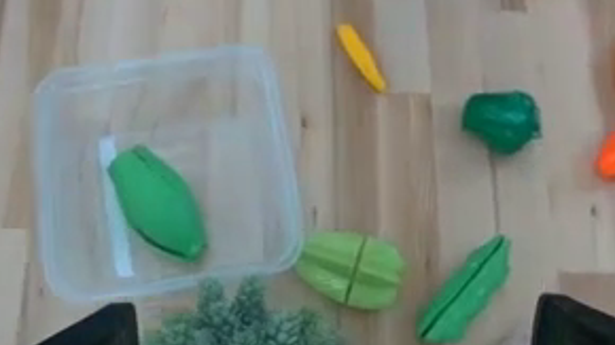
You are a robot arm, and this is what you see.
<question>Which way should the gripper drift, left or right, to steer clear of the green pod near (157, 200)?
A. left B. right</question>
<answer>B.</answer>
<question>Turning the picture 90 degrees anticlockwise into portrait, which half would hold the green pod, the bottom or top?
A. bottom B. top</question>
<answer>A.</answer>
